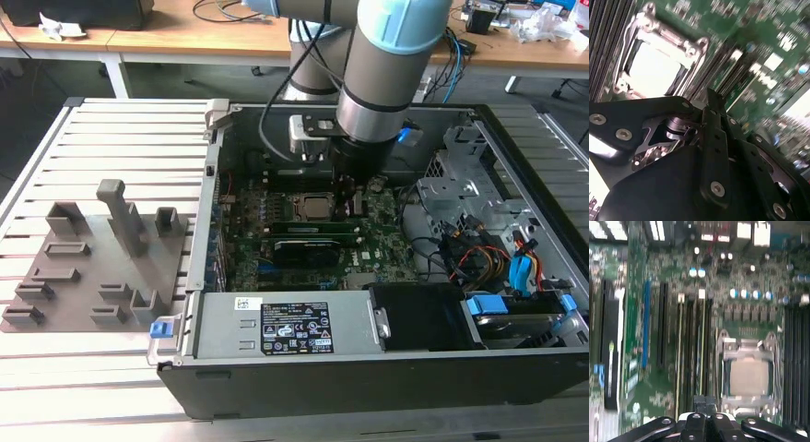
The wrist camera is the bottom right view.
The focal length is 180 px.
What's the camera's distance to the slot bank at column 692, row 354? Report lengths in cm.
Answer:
20
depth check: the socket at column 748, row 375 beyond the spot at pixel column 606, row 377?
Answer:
yes
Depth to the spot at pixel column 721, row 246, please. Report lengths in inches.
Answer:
8
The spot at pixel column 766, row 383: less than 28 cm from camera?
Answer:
yes
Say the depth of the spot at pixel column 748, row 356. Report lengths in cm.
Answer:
20
